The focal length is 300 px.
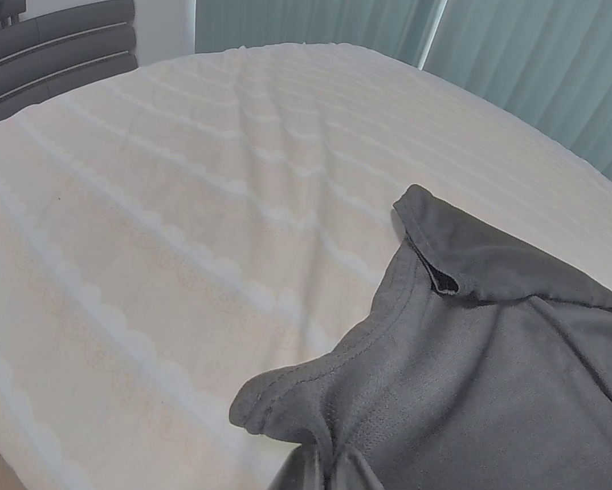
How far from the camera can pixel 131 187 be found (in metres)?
0.256

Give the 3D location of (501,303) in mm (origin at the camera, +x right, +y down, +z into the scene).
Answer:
(161, 44, 211)

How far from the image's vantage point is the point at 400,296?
0.632 feet

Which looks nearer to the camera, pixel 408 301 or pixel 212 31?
pixel 408 301

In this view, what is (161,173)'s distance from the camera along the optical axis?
0.908ft

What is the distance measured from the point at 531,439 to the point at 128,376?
24.6 centimetres

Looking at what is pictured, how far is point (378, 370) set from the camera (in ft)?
0.481

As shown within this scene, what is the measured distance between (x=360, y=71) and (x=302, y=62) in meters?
0.168

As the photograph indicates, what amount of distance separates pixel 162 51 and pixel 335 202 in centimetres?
225.3

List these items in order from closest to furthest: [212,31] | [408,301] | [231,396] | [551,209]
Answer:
[231,396] < [408,301] < [551,209] < [212,31]

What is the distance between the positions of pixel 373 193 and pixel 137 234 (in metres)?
0.226

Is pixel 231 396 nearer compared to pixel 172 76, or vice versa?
pixel 231 396

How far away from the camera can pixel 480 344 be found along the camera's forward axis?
0.177 metres

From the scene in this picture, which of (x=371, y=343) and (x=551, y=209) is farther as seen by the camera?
(x=551, y=209)

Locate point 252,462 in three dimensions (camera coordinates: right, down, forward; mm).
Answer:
(-28, 104, 119)

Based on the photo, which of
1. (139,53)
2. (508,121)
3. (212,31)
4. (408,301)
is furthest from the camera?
(212,31)

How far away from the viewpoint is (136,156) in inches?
11.55

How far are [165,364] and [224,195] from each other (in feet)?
0.523

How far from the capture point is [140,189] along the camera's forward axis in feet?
0.837

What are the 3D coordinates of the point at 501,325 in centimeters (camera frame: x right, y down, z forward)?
(15.2, 5.8, 19.5)

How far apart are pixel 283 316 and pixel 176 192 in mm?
159

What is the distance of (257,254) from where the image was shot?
219mm

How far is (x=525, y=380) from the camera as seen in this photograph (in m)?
0.161
